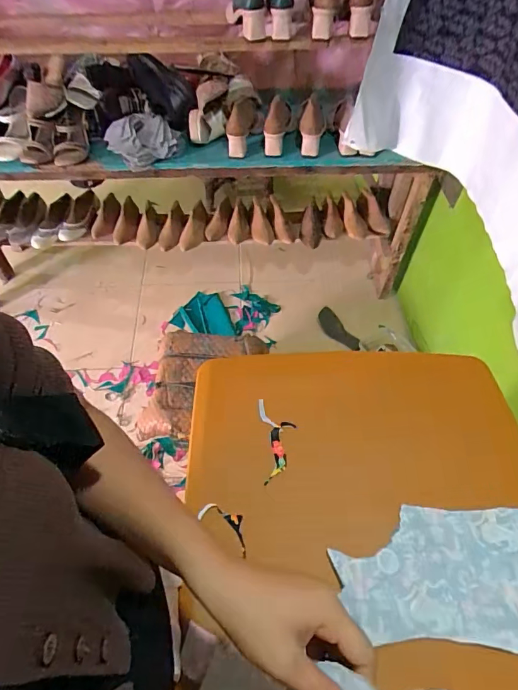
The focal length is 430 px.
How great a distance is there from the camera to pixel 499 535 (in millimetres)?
530

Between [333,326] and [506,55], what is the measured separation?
846mm

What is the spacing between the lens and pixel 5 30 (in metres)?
1.091

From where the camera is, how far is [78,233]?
58.01 inches

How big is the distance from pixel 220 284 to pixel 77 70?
79.9 centimetres

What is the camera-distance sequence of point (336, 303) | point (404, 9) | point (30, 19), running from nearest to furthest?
point (404, 9) < point (30, 19) < point (336, 303)

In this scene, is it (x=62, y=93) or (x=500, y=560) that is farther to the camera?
(x=62, y=93)

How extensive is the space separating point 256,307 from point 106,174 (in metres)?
0.688

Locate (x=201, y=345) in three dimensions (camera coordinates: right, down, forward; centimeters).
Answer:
(-16.1, 0.3, 120.5)

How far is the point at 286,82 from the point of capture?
151.5 centimetres

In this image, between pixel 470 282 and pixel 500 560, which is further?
pixel 470 282

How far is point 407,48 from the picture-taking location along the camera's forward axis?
1.005 m

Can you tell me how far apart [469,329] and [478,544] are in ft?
3.352

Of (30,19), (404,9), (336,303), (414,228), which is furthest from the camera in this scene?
(336,303)

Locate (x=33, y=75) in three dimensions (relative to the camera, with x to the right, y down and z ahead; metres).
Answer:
(-0.612, -0.732, 1.157)

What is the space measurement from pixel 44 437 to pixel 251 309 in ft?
4.424

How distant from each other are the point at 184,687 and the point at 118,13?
1531mm

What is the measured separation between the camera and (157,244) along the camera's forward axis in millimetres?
1496

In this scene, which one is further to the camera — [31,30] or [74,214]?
[74,214]

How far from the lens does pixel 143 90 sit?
1.213 metres

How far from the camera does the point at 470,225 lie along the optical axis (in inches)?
48.50

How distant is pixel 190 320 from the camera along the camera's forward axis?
160.4 centimetres

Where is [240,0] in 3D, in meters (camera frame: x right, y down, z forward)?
(-0.044, -0.818, 1.011)
